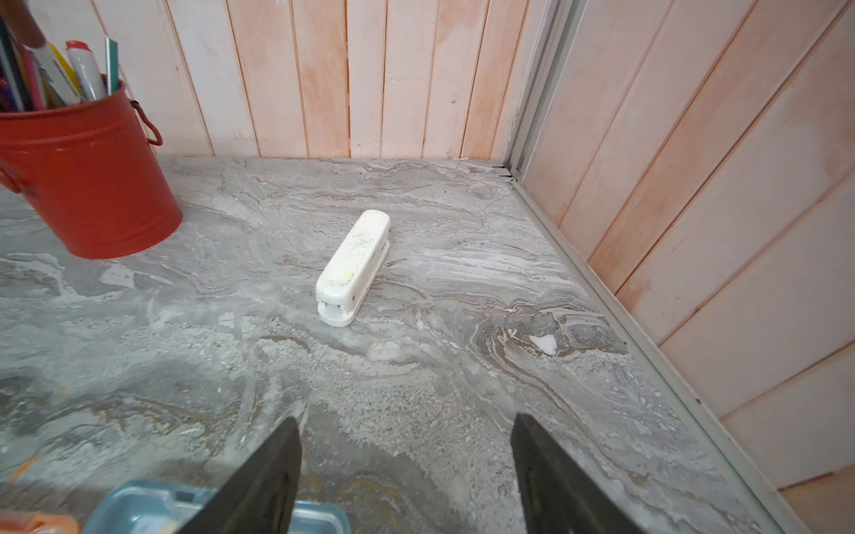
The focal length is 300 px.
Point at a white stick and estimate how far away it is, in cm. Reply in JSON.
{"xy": [354, 266], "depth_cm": 23.5}
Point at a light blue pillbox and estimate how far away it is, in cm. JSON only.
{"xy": [153, 509], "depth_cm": 14.5}
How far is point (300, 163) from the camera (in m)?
0.437
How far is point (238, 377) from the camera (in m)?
0.205
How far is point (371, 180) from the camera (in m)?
0.415
